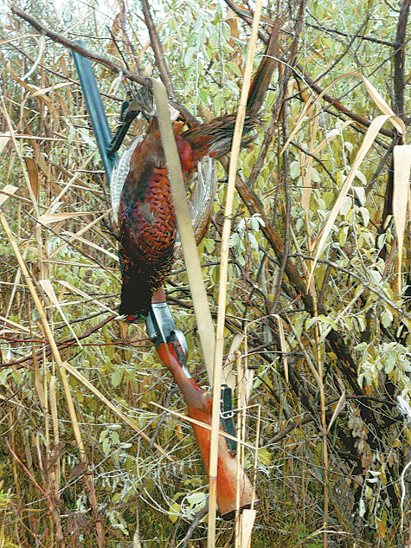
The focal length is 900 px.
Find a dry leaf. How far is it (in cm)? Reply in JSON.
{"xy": [33, 175], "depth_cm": 205.2}
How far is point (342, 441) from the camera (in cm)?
253.0
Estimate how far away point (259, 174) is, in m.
2.363
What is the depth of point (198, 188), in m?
1.930
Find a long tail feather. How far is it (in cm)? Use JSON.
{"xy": [226, 124], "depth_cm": 176.7}
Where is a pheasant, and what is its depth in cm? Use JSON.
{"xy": [157, 194], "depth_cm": 182.5}
